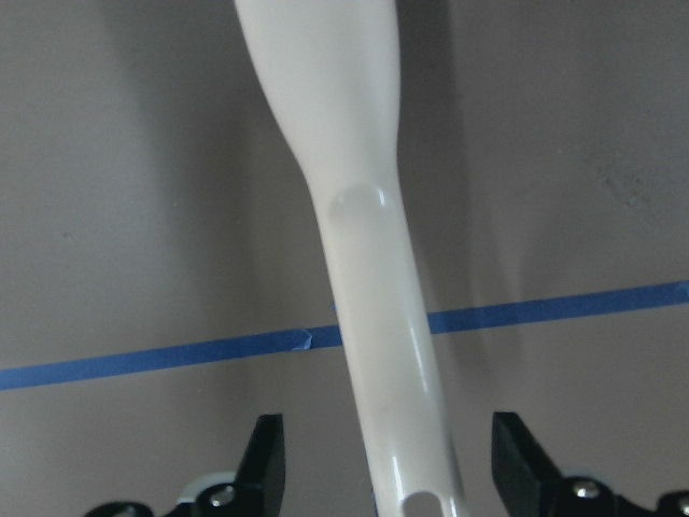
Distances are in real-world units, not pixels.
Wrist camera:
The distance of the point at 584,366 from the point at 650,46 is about 4.8 in.
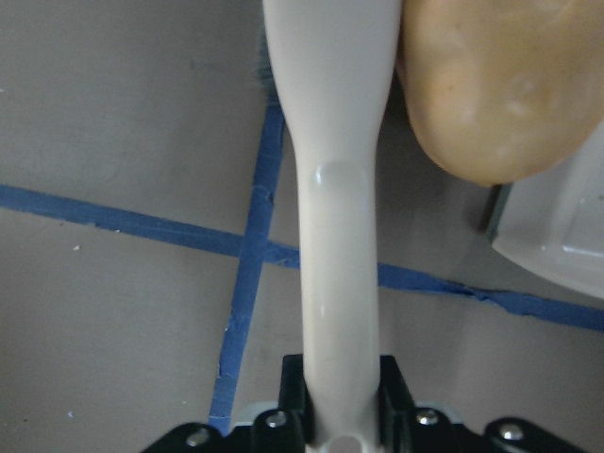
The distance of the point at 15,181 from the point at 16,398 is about 4.2 in.
